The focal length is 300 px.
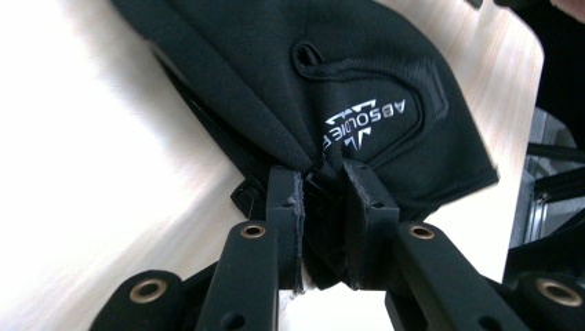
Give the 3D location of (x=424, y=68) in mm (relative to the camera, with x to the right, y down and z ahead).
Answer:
(60, -44, 135)

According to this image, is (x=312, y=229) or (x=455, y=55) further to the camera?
(x=455, y=55)

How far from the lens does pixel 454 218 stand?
0.15 meters

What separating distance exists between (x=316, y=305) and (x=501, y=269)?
0.355 feet

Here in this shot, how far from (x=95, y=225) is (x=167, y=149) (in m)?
0.03

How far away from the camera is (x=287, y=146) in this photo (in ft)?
0.30

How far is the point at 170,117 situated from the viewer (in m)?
0.12

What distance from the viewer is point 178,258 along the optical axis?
10.1 cm

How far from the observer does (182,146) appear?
11.4 cm

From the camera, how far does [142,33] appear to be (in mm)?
91

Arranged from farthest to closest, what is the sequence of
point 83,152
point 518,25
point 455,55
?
point 518,25 > point 455,55 > point 83,152

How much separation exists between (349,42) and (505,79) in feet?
0.51

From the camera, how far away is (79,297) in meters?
0.09

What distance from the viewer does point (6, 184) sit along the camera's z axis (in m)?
0.09

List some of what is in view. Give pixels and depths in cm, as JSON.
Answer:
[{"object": "black glove", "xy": [276, 68], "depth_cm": 9.6}]

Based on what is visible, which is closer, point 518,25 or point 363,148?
point 363,148

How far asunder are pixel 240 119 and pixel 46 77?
0.07m

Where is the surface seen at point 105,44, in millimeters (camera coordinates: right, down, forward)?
(-73, -47, 116)
